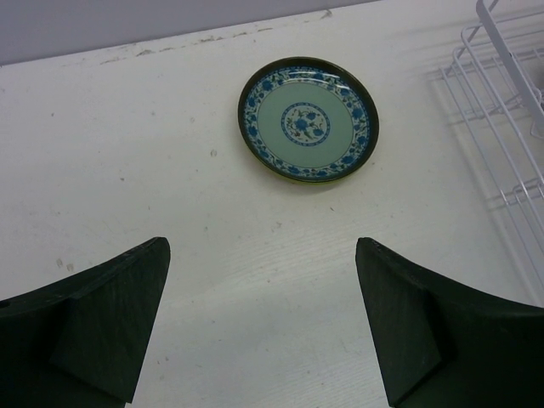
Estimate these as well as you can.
Q1. With sorted(objs, key=lambda o: o.x), would the dish rack at <491, 116> appear before or after a detection at the image's centre column?
A1. After

Q2. Would turning the camera left swing it away from or toward the dish rack at <491, 116>?
A2. Away from

